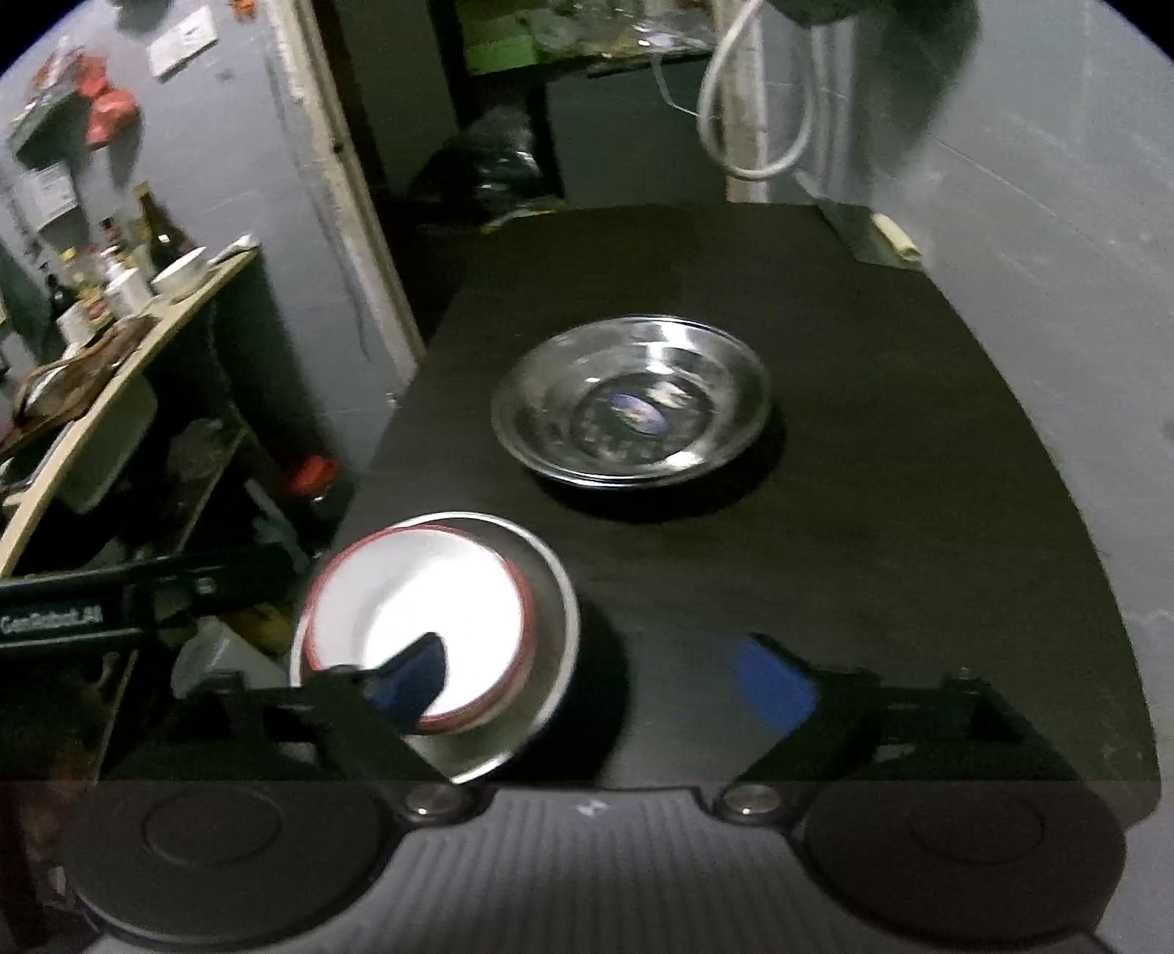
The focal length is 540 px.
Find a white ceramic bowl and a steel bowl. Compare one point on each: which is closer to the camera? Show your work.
White ceramic bowl: at (401, 584), depth ~ 21.4 cm
Steel bowl: at (633, 398), depth ~ 34.6 cm
Comparison: 21.4 < 34.6
Closer to the camera: white ceramic bowl
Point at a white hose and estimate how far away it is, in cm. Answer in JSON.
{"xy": [711, 84], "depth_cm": 54.7}
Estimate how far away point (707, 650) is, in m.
0.243
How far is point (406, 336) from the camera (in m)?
1.076
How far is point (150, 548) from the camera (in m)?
0.831
